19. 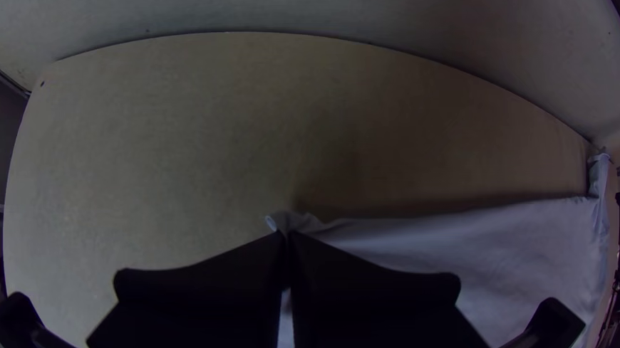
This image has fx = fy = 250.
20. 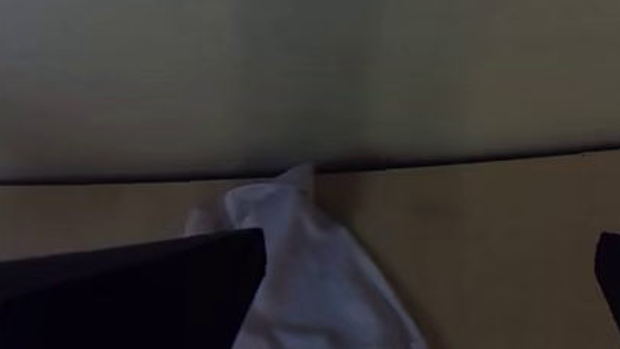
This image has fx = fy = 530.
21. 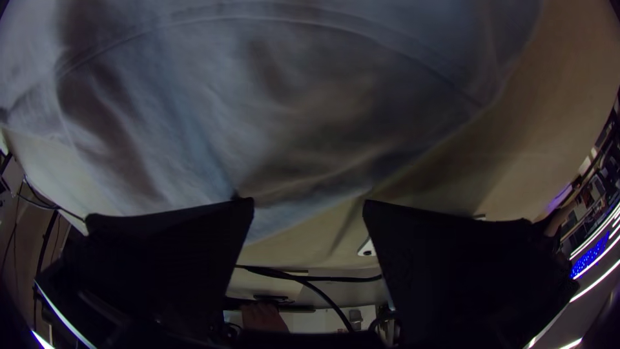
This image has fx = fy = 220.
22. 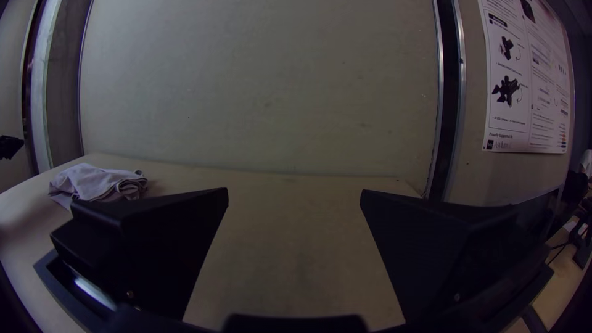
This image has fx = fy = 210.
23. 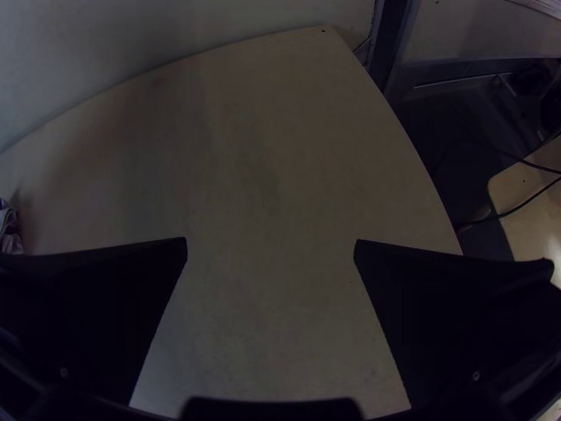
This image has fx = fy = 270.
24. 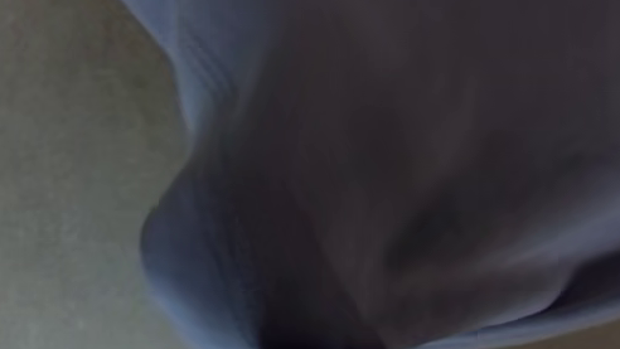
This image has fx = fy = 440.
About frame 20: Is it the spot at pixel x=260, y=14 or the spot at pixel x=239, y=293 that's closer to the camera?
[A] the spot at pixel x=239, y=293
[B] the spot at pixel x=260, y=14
A

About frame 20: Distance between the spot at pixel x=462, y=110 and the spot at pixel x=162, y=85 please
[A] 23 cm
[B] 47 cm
A

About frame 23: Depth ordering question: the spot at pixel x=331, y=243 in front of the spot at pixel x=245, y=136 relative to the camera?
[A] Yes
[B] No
A

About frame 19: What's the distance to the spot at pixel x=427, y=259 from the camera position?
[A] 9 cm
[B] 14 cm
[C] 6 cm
B

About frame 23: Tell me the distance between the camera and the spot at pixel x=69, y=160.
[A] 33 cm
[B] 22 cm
A

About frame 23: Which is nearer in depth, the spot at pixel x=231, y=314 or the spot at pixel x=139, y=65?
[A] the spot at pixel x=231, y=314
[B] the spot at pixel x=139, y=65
A

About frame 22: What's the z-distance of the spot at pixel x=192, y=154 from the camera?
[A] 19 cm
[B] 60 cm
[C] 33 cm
B

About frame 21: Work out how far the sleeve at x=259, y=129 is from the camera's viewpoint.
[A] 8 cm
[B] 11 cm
A

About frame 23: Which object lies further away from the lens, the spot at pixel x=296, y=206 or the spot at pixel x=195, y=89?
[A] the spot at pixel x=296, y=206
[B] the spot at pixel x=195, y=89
B

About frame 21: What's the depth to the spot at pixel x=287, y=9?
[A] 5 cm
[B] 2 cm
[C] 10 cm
A

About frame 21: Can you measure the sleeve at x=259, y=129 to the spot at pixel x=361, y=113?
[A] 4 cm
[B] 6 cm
A

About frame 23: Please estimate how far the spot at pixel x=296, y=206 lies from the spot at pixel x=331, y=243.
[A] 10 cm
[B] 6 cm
B

